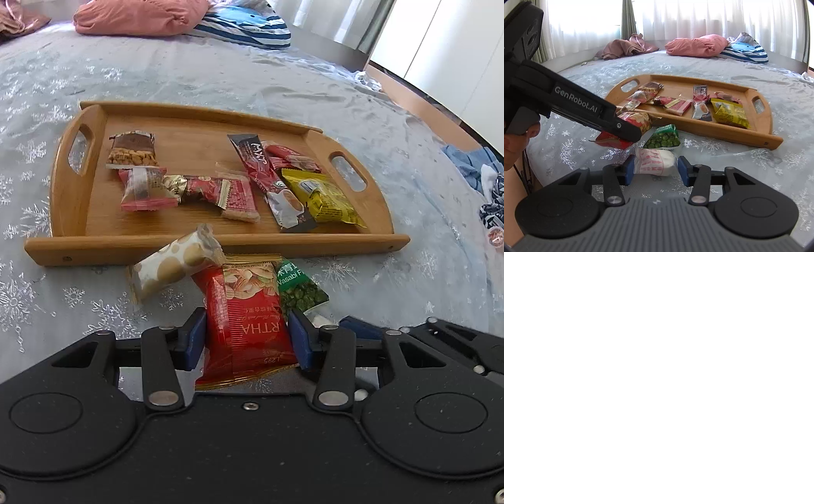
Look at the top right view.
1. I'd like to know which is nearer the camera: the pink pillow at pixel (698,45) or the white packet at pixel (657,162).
The white packet.
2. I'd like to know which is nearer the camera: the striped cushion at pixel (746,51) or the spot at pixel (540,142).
The spot at pixel (540,142).
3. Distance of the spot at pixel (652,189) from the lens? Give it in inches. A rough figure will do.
6 inches.
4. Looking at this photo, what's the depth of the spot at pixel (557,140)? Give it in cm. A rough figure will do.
22 centimetres.
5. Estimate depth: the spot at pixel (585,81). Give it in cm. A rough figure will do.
56 centimetres.
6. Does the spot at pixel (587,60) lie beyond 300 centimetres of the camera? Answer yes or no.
No.
